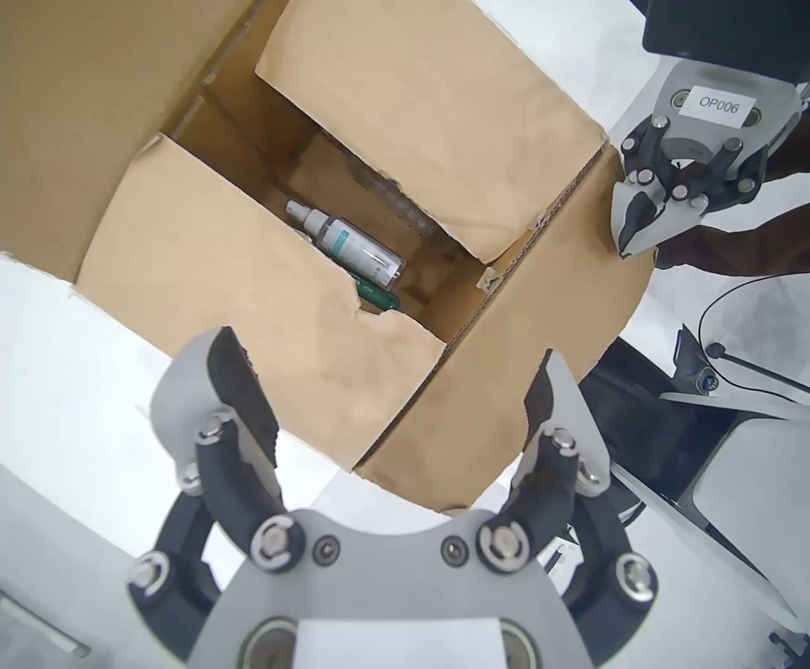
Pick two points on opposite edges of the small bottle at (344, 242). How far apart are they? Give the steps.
Real span ≈ 14.1 cm
Endpoints: (287, 204), (397, 278)
Span in pixels = sqrt((397 - 287)^2 + (278 - 204)^2) = 133 px
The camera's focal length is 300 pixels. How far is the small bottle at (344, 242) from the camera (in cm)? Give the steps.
Distance = focal length * real span / span in pixels = 300 * 14.1 / 133 = 31.8 cm
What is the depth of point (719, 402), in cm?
47.7
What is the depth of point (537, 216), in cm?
21.9
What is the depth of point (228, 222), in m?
0.184
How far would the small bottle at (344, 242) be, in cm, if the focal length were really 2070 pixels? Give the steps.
Distance = focal length * real span / span in pixels = 2070 * 14.1 / 133 = 219.5 cm
